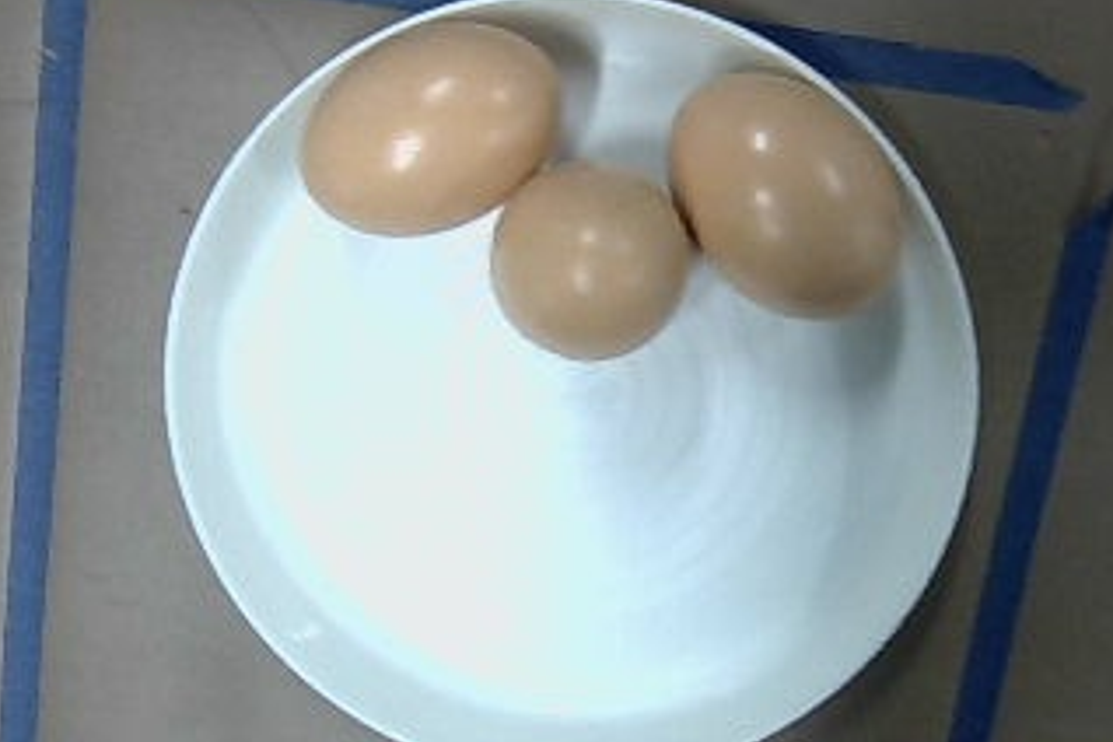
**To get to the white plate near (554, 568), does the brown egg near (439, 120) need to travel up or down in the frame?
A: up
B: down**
B

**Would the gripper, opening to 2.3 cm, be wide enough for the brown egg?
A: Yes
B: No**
B

